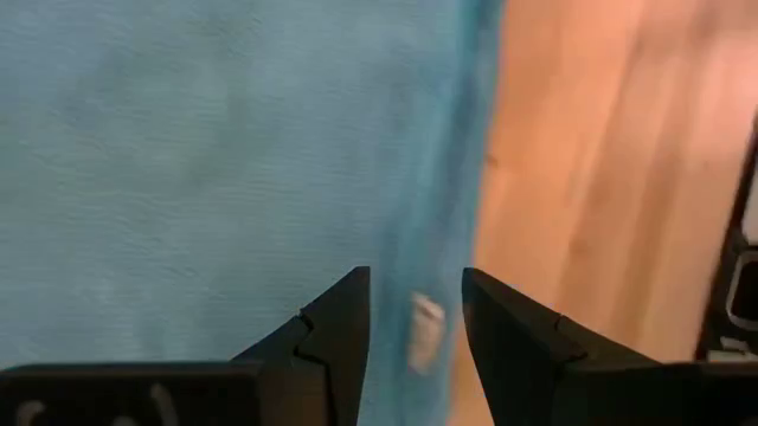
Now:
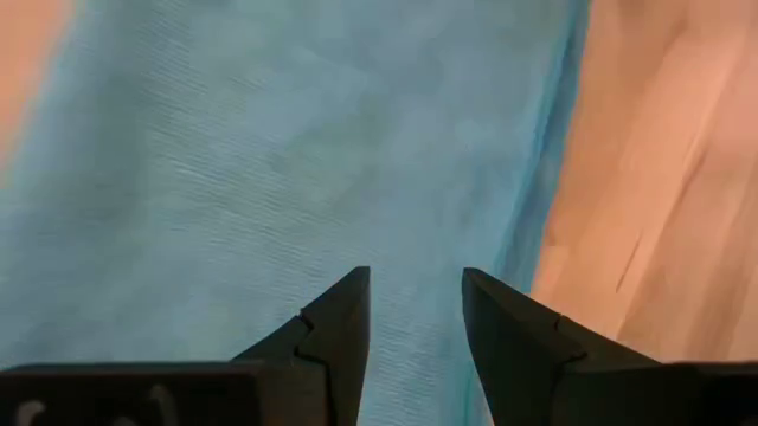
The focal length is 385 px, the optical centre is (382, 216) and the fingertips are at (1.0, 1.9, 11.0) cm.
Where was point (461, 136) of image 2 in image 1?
[361, 40]
